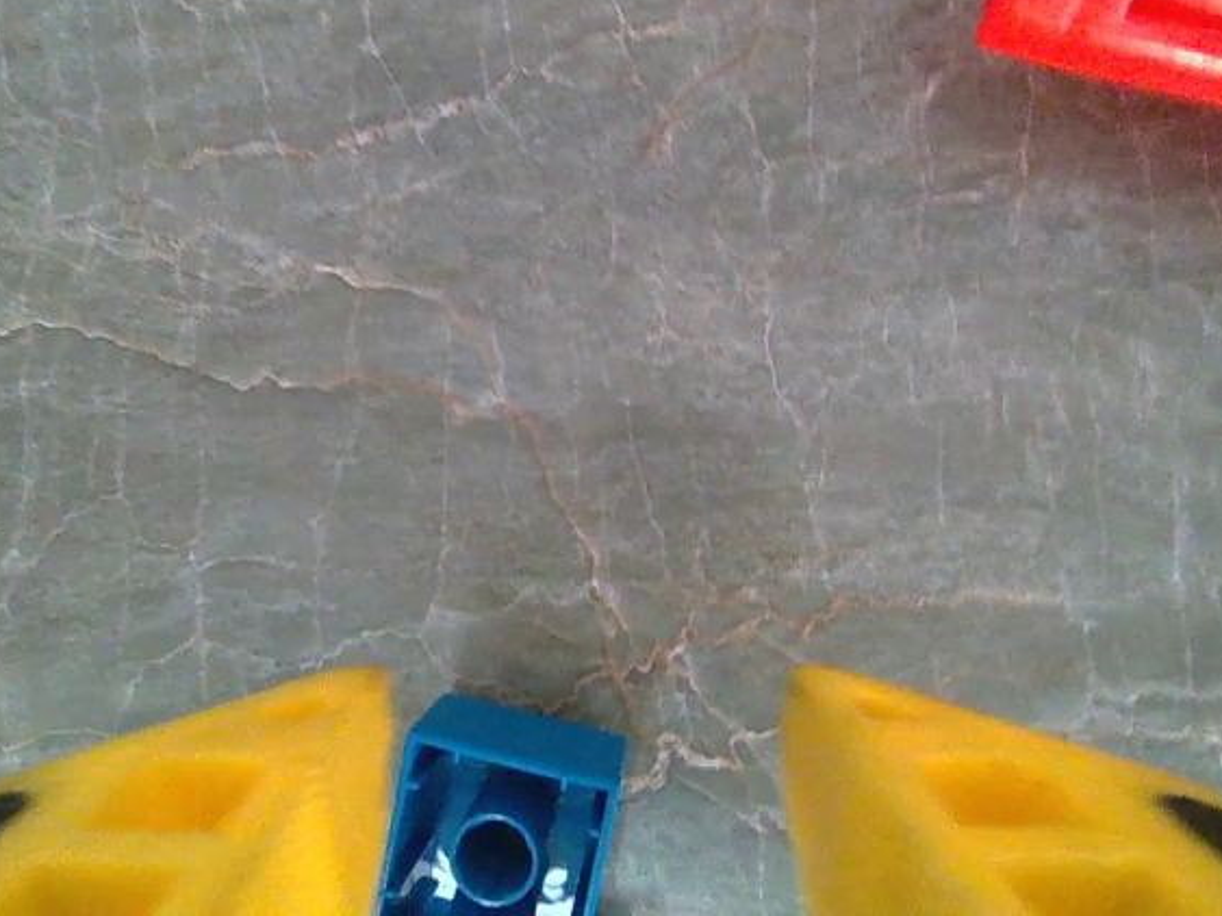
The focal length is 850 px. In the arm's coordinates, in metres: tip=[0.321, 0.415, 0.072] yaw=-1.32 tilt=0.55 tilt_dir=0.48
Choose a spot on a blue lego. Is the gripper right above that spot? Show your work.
Blue lego: pixel (506, 797)
Spot straight below the gripper: (631, 620)
Gap right in the image ≈ -0.017 m
Gap up in the image ≈ -0.022 m
Image right, in the arm's axes = (cos(yaw), sin(yaw)) = (cos(-1.32), sin(-1.32)) = (0.248, -0.969)
Image up, in the arm's axes = (-sin(yaw), cos(yaw)) = (0.969, 0.248)
Move = gap right · image right + gap up · image up = -0.017 · (0.248, -0.969) + (-0.022) · (0.969, 0.248) = (-0.026, 0.011) m
New position = tip + move = (0.321, 0.415) + (-0.026, 0.011) = (0.295, 0.426) m
Length of the move = √((-0.026)² + 0.011²) = 0.028 m
Lined up (within 0.02 m)? 0.028 ≥ 0.02, so no
